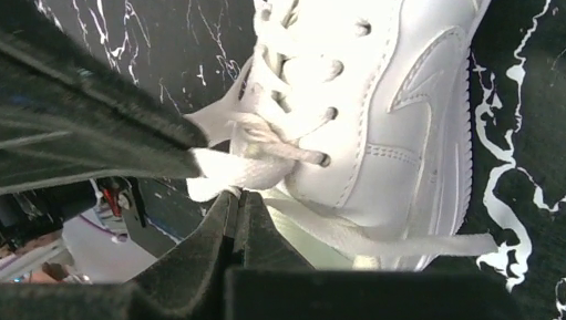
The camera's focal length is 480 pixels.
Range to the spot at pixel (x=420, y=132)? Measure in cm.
15.8 centimetres.

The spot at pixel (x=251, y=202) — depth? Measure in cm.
13.0 centimetres.

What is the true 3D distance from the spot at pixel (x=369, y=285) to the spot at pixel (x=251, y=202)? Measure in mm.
97 millimetres.

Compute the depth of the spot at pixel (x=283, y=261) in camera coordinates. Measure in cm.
8.8 centimetres.

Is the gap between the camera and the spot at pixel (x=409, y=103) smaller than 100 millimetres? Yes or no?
No.

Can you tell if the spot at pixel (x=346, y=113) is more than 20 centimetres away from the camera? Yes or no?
No.

